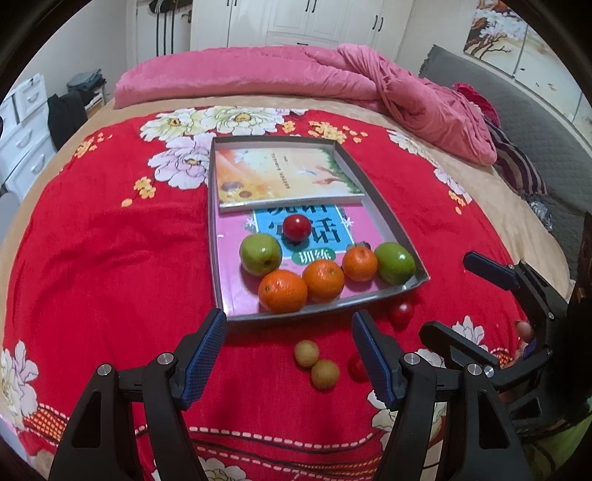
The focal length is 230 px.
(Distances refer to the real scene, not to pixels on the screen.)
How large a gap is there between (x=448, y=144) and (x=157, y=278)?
0.876 metres

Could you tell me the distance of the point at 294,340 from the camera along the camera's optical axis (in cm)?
19.7

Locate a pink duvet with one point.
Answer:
(296, 74)

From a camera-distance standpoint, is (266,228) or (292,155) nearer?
(266,228)

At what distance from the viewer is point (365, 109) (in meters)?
0.657

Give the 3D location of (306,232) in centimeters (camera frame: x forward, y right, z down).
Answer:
(24.5, 1.6, -2.3)

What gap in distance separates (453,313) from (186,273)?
32.2 cm

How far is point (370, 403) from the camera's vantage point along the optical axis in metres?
0.171

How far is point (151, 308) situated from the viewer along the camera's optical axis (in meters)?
0.188

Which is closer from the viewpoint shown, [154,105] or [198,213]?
[198,213]

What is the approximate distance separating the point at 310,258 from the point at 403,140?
18.11 inches

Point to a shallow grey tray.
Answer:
(218, 289)

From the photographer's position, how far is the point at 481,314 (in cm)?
23.8

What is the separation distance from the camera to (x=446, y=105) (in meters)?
0.484

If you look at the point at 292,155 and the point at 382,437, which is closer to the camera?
the point at 382,437

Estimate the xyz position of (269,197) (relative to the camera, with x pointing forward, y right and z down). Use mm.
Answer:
(279, -27, -70)

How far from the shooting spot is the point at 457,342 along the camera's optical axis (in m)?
0.089

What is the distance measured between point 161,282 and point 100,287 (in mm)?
80

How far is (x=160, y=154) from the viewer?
0.307 metres
